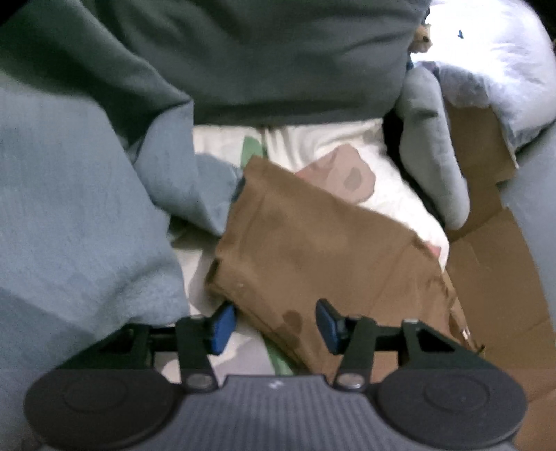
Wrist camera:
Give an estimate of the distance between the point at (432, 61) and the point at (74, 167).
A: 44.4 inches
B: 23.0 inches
B
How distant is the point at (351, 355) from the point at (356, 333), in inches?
0.6 inches.
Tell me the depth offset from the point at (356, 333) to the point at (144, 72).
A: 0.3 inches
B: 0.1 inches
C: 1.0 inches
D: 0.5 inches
C
